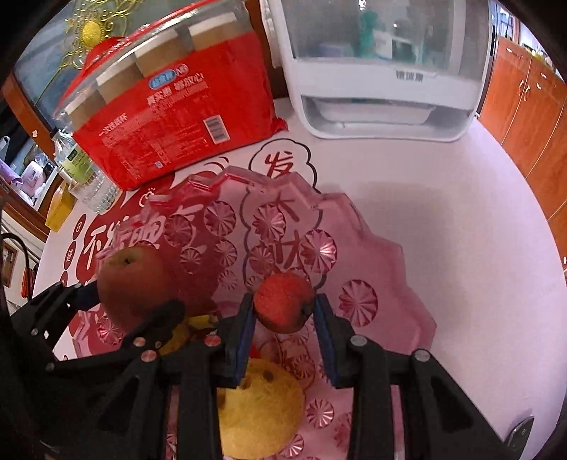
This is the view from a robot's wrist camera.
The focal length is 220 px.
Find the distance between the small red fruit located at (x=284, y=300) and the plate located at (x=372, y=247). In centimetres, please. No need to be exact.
6
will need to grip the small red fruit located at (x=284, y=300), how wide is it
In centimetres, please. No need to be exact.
3
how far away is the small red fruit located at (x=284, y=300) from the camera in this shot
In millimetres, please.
104
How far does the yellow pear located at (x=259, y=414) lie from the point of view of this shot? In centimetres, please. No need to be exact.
9
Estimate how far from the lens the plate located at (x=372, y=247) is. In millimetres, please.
116
